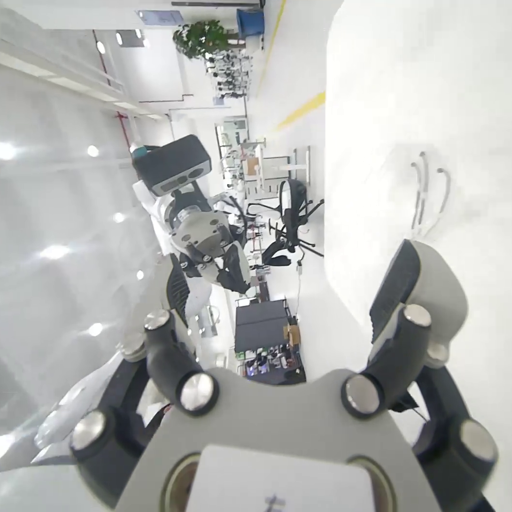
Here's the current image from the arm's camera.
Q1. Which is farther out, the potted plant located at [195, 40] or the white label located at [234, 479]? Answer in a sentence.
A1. Checking the potted plant located at [195, 40] against the white label located at [234, 479], the farther from the camera turns out to be the potted plant.

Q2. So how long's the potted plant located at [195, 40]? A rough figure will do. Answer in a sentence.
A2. The overall length of the potted plant located at [195, 40] works out to 42 in.

